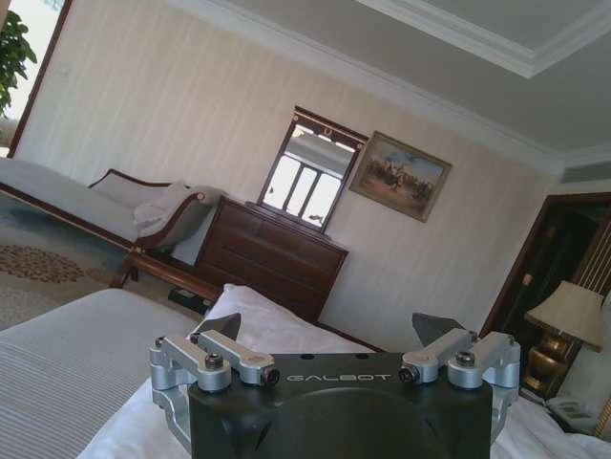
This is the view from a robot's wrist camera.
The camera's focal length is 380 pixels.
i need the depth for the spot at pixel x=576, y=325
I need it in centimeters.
215.5 centimeters, roughly.

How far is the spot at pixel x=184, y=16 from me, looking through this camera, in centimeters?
Estimated at 335.7 centimeters.

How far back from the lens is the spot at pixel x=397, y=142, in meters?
The spot at pixel x=397, y=142 sits about 3.423 meters away.

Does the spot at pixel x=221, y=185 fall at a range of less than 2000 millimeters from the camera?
No

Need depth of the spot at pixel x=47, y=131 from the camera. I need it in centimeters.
About 343.6 centimeters.

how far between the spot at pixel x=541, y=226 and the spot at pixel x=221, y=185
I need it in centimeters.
It comes to 290.9 centimeters.

